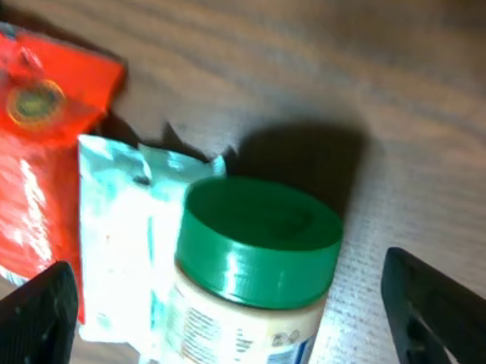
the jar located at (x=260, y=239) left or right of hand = right
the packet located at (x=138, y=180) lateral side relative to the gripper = left
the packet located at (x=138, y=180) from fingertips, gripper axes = left 0.041 meters, down 0.027 meters and forward 0.099 meters
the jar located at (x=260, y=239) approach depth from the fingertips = 0.040 meters
